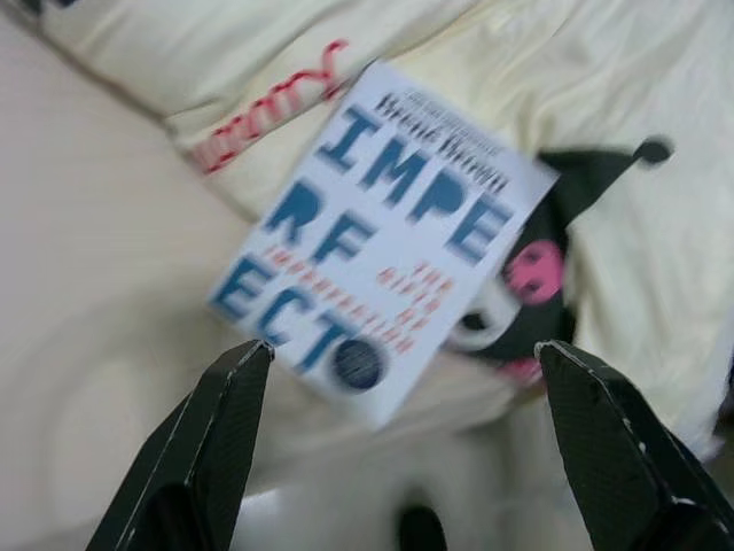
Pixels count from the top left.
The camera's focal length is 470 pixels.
Looking through the camera, the book at x=384, y=237 is about 11.9 inches away.
Between pixel x=676, y=447 and pixel x=446, y=155, the one that lies farther from the camera is pixel x=446, y=155.
The image puts pixel x=345, y=319 at a depth of 11.7 inches.
The camera is separated from pixel x=648, y=296 by 11.3 inches.
Relative to the camera, pixel x=196, y=436 sits at a depth of 2.9 inches.
The z-distance from the camera to pixel x=434, y=171 is 12.0 inches.
